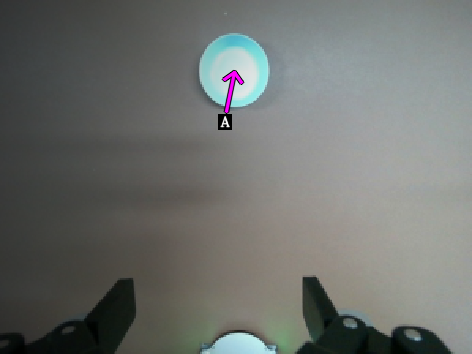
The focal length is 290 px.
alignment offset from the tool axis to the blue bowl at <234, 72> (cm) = right by 0.9, then up by 21.1
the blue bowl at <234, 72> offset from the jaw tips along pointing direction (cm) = 38.9
